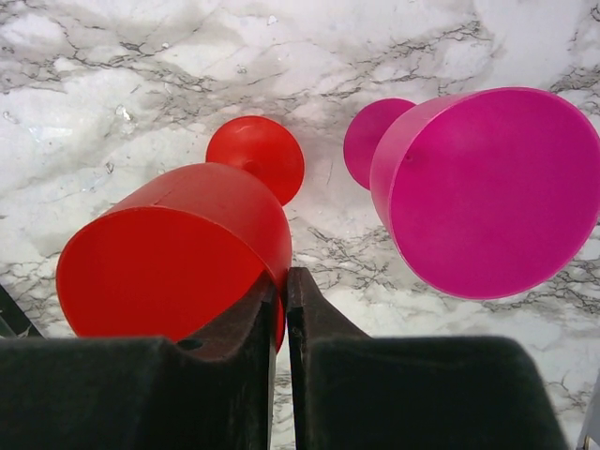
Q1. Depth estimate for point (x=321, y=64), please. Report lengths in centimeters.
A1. 27.3 cm

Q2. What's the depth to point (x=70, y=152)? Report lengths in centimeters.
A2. 28.8 cm

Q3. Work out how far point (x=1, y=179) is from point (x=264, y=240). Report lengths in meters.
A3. 0.283 m

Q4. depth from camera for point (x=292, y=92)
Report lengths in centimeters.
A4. 27.9 cm

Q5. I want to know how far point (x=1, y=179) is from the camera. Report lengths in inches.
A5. 11.5 in

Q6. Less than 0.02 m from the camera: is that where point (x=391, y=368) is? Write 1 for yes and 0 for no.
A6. 0

